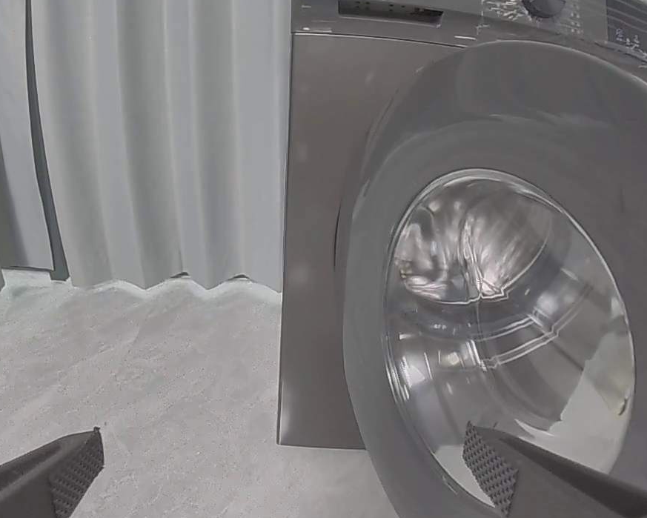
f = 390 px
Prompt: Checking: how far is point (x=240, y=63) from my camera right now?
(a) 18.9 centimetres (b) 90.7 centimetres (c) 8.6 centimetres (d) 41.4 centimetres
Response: (b) 90.7 centimetres

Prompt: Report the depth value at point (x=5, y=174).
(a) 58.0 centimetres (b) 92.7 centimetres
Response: (b) 92.7 centimetres

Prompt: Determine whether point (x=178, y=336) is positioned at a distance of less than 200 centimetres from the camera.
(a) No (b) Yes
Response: (b) Yes

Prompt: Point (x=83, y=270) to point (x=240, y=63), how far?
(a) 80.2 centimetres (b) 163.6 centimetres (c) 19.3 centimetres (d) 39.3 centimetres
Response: (a) 80.2 centimetres

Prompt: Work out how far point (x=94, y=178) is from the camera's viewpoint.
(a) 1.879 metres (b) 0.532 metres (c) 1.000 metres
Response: (c) 1.000 metres

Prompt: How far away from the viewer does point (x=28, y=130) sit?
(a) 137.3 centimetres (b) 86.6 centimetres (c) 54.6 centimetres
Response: (b) 86.6 centimetres

